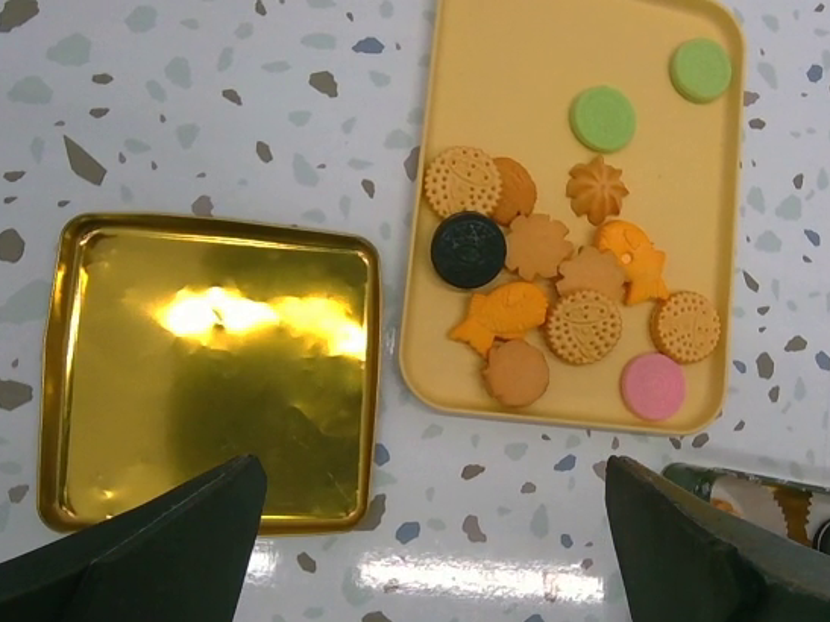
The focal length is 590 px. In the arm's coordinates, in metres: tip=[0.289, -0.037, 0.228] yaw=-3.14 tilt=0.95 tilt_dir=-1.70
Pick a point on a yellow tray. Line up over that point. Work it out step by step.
Yellow tray: at (501, 61)
Going straight down, the gripper lands at: (381, 441)
Error right in the image ≈ 0.073 m
Error up in the image ≈ 0.250 m
Image right, in the arm's axes = (cos(yaw), sin(yaw)) = (cos(-3.14), sin(-3.14)) = (-1.000, -0.002)
Image up, in the arm's axes = (-sin(yaw), cos(yaw)) = (0.002, -1.000)
Move = error right * image right + error up * image up = 0.073 * (-1.000, -0.002) + 0.250 * (0.002, -1.000) = (-0.072, -0.250) m
New position = tip + move = (0.289, -0.037) + (-0.072, -0.250) = (0.217, -0.287) m
Length of the move = sqrt((-0.072)^2 + (-0.250)^2) = 0.260 m
Lined up before moving (within 0.02 m)? 0.260 >= 0.02, so no
